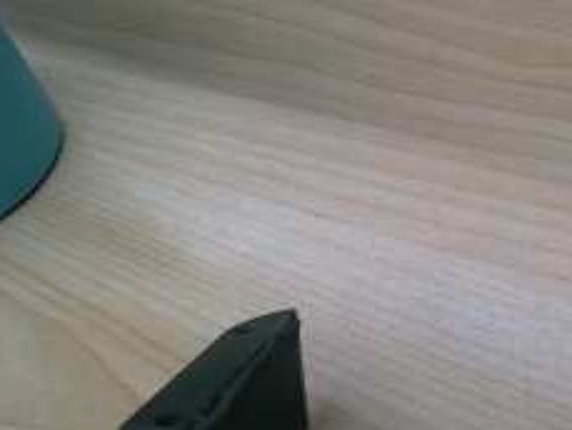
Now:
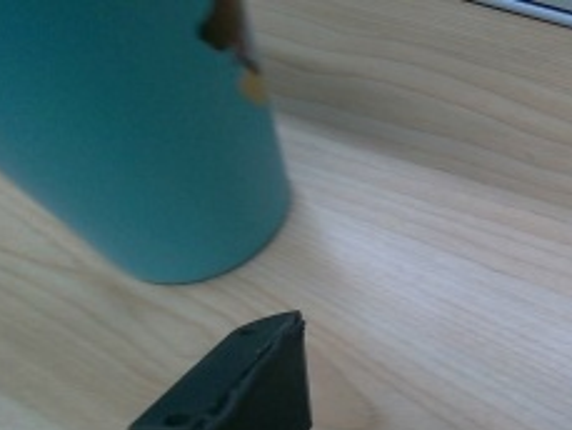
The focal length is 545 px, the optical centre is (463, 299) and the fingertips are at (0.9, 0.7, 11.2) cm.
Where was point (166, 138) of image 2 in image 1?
out of view
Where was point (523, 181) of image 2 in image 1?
[362, 107]
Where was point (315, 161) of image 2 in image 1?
[103, 98]
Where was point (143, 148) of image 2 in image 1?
out of view
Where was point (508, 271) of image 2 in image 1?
[334, 214]
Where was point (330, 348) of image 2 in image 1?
[97, 327]
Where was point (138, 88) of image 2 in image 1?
out of view
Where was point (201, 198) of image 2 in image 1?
out of view
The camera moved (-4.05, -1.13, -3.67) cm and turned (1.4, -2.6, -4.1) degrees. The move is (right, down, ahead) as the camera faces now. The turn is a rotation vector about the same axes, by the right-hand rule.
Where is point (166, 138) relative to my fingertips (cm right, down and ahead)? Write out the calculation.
In image 1: out of view, so can't triangulate
Estimated depth ≈ 13.3 cm
Right of the camera = (x - centre x) × depth / focal length = (166 - 463) × 13.3 / 545 = -7.2 cm
Down from the camera = (y - centre y) × depth / focal length = (138 - 299) × 13.3 / 545 = -3.9 cm
From the fingertips = (right, down, depth) - fingertips = (-7.2, -3.9, 13.3) - (0.9, 0.7, 11.2) = (-8.1, -4.6, 2.1) cm
Between the fingers? no
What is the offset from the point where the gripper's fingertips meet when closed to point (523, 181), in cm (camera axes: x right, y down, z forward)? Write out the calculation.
In image 1: (362, 107)
Lens distortion: small
Corrected for the turn = (362, 107) rotated by (-1.4, 2.6, 4.1) degrees = (401, 117)
Parallax in x = 401 - 523 = -122 px
Pixels from centre = 401 - 463 = -62 px
Depth = (focal length × move right - pixels from centre × move ahead) / parallax = (545 × (-4.05) - (-62) × (-3.67)) / (-122) = (-2207.25 - 227.54) / (-122) = -2434.79 / (-122) = 20.0 cm
Right of the camera = (x - centre x) × depth / focal length = (523 - 463) × 20.0 / 545 = 2.2 cm
Down from the camera = (y - centre y) × depth / focal length = (181 - 299) × 20.0 / 545 = -4.3 cm
From the fingertips = (right, down, depth) - fingertips = (2.2, -4.3, 20.0) - (0.9, 0.7, 11.2) = (1.3, -5.0, 8.8) cm
Between the fingers? no
